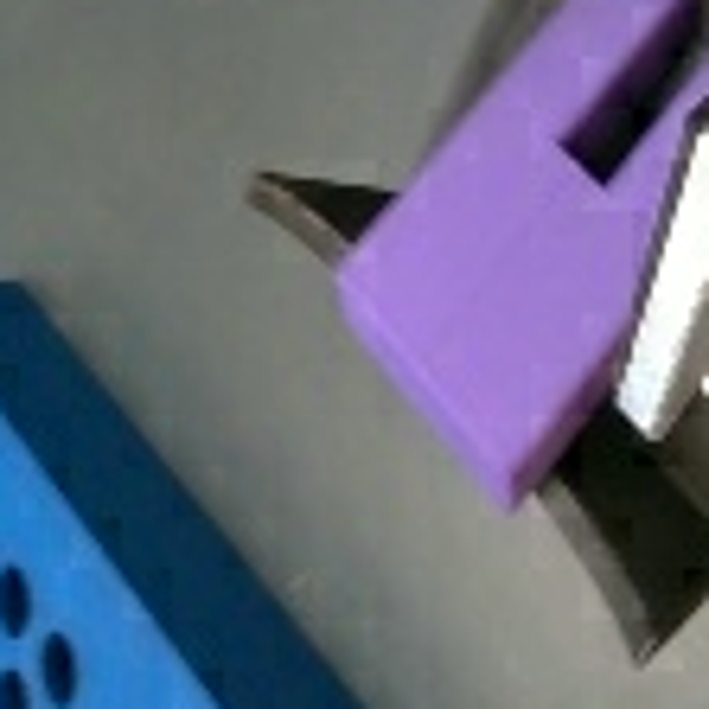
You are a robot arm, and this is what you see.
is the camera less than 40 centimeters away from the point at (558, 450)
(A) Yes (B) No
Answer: A
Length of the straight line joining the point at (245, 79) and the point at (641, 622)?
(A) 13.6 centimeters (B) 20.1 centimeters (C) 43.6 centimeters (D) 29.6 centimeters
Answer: B
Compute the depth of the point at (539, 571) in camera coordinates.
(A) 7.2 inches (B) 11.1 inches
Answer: B
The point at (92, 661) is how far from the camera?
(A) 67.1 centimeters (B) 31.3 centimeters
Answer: B
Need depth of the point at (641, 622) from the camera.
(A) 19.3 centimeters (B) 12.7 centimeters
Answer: A
